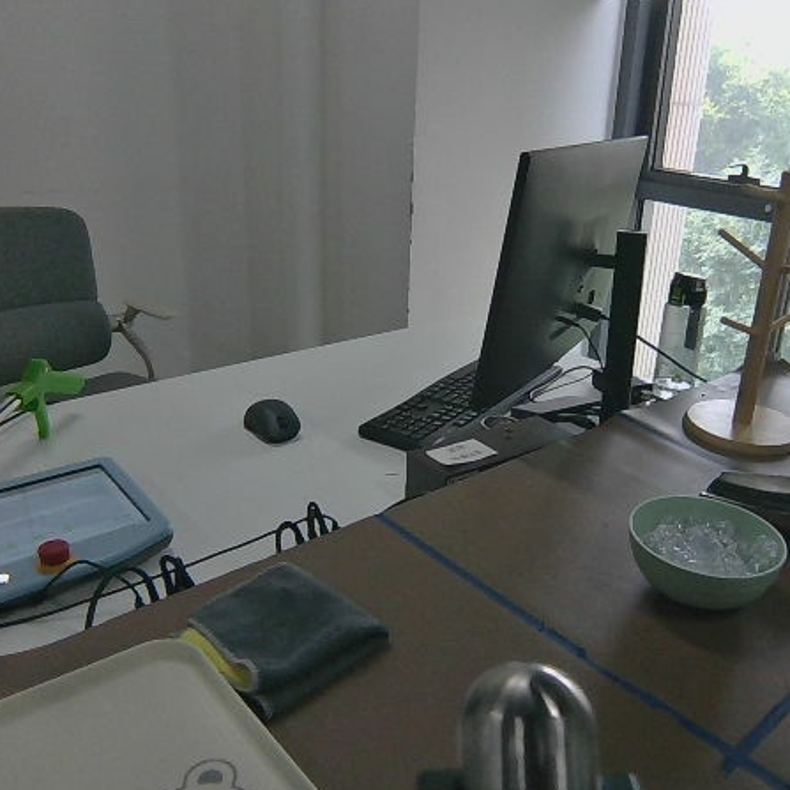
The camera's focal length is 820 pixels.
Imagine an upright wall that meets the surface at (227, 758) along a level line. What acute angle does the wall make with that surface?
89 degrees

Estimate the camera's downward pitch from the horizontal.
22 degrees

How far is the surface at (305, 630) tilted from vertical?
86 degrees

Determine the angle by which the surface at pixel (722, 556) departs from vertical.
82 degrees

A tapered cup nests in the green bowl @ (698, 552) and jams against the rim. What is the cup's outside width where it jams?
127 mm

